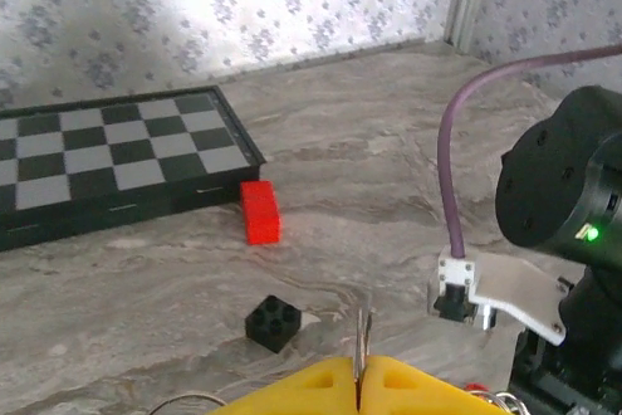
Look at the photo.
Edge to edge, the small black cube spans 36 millimeters.
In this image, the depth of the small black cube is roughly 366 millimeters.
